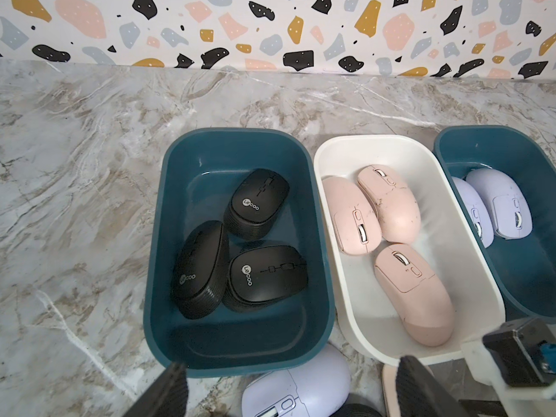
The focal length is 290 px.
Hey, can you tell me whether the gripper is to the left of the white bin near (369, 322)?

yes

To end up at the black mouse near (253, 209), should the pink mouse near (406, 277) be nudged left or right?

left

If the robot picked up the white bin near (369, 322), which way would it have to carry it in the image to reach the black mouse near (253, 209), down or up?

up

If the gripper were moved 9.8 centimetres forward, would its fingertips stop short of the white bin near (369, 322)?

yes

